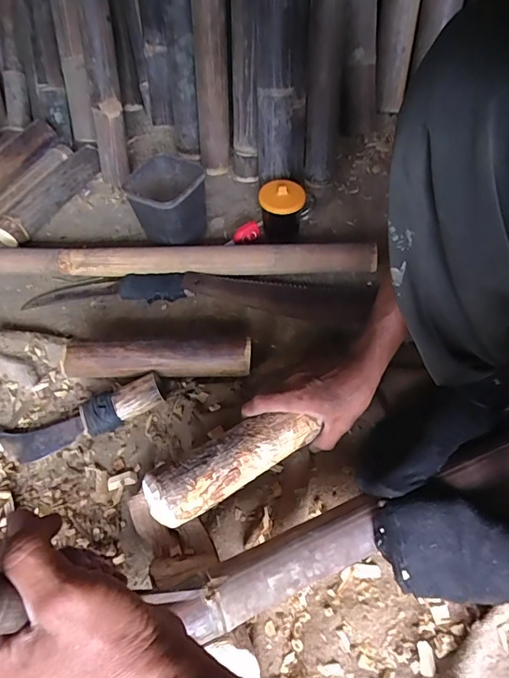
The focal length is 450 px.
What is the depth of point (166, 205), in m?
0.732
